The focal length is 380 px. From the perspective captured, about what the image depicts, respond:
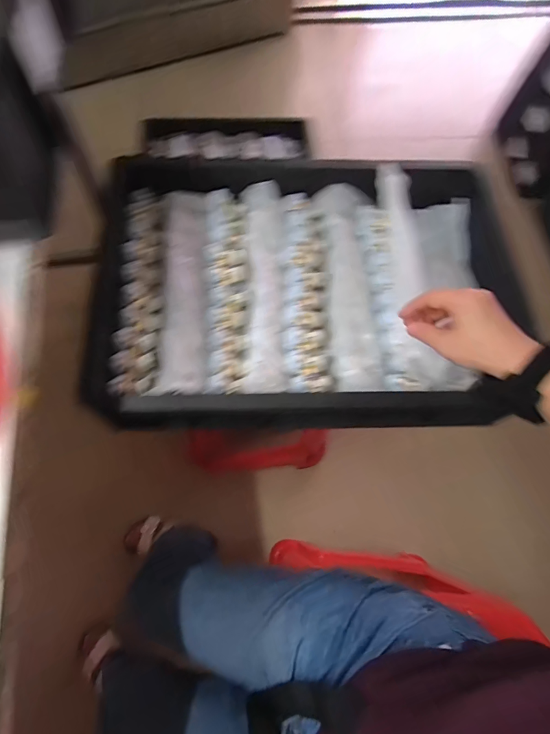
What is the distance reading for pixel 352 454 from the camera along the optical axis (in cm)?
100.4

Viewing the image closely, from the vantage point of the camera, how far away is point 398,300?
552 millimetres

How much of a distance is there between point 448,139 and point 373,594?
1.79 m

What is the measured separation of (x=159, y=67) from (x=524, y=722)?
7.737 ft

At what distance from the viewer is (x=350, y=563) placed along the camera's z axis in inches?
31.38

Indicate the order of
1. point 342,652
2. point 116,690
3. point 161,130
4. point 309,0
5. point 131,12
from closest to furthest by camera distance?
point 342,652, point 116,690, point 161,130, point 131,12, point 309,0

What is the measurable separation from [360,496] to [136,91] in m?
2.06

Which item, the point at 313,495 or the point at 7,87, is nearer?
the point at 7,87

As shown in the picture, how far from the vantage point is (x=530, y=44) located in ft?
4.67

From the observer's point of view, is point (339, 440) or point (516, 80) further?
point (516, 80)

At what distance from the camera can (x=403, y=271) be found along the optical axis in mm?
567

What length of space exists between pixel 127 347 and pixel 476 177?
59.6 cm

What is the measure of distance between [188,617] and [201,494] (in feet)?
1.76

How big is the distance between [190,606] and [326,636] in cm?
17.4

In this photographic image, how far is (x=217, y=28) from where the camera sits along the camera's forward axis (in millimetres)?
1743

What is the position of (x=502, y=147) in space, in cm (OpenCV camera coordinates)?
(84.0, -80.6, 154.7)

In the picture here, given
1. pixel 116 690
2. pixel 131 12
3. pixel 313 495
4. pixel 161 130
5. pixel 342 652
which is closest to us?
pixel 342 652

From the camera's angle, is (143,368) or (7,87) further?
(143,368)

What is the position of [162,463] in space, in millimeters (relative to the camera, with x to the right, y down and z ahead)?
(-300, 258, 959)

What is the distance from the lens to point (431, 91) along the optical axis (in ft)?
5.65

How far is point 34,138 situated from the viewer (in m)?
0.33

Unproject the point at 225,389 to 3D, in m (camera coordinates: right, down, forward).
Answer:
(-0.066, 0.031, 0.490)

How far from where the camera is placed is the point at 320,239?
0.60 metres
